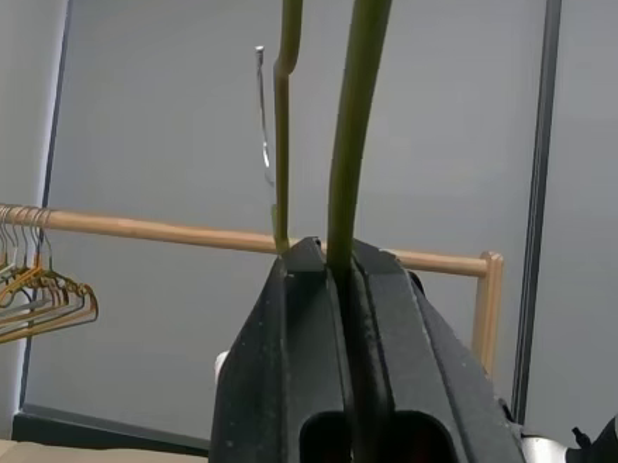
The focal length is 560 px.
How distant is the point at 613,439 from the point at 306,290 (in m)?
0.394

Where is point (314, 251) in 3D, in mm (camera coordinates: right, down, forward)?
(1, 3, 85)

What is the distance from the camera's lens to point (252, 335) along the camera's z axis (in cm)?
7.3

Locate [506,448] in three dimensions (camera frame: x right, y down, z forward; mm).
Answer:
(23, 25, 65)

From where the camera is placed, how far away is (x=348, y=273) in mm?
81

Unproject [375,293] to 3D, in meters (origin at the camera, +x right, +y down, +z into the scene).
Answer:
(0.009, 0.008, 0.074)

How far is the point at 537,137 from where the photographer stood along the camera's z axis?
4.653 ft

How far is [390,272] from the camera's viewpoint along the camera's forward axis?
0.256 feet

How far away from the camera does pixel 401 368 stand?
0.066 meters

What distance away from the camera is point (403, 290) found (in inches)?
2.97

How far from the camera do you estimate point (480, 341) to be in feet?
2.395

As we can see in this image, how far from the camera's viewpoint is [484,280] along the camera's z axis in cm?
73.1

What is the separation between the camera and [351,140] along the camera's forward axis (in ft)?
0.249

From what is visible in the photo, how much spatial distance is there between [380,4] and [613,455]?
1.357 ft
